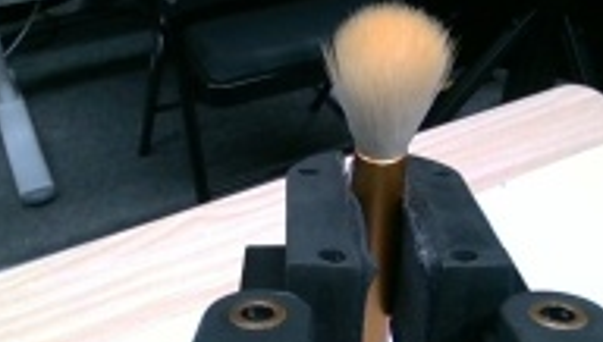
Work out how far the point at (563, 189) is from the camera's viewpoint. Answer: Roughly 0.47 meters.
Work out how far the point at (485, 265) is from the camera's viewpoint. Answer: Roughly 0.08 meters.
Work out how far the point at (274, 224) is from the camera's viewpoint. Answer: Roughly 0.47 meters.
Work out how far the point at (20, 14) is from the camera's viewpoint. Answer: Roughly 1.84 meters.
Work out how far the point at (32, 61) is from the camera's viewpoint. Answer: Roughly 1.82 meters.
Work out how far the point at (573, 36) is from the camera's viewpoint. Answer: Roughly 1.37 meters.
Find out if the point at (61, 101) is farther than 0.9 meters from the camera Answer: Yes.
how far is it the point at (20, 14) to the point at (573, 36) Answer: Roughly 1.38 meters.
